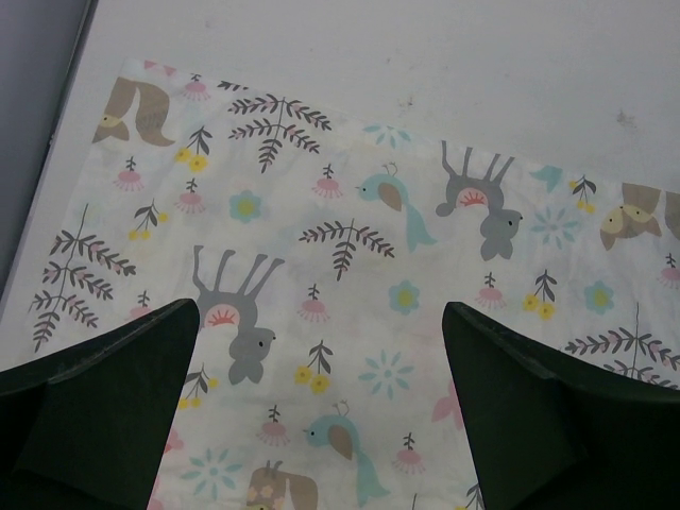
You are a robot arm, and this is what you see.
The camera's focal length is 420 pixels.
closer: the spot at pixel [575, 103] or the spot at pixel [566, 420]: The spot at pixel [566, 420].
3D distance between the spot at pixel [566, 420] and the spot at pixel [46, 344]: 36 cm.
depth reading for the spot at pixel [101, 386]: 9 cm.
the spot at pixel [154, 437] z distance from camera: 12 cm.
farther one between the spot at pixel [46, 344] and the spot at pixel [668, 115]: The spot at pixel [668, 115].
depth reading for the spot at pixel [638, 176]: 35 cm.
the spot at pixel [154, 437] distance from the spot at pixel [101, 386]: 3 cm.
